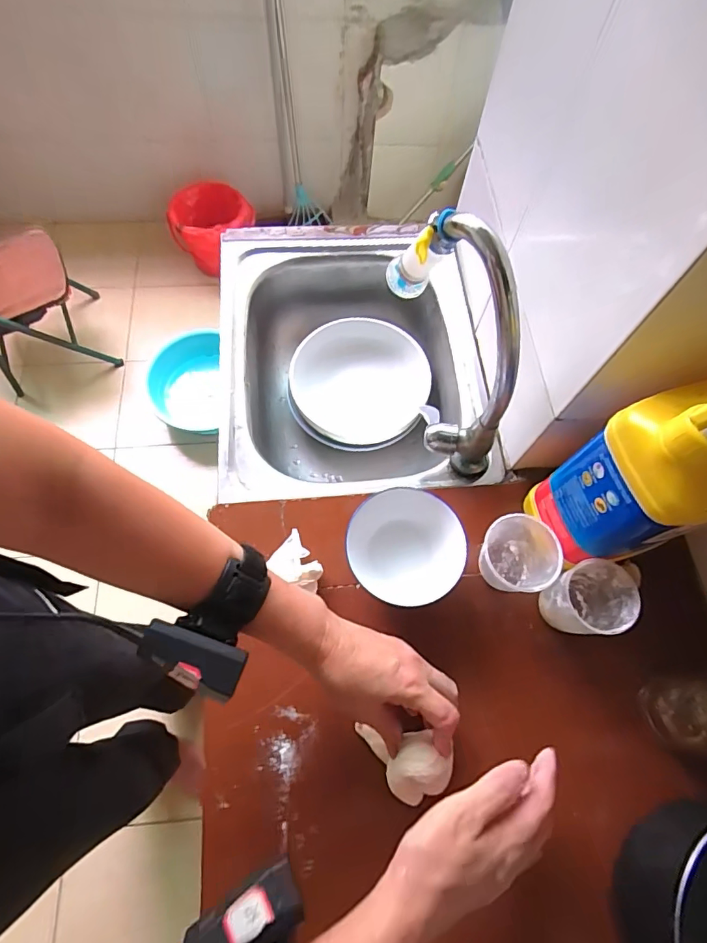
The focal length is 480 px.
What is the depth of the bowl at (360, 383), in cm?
67.5
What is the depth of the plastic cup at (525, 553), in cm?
46.8
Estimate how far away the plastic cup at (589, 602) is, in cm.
44.2
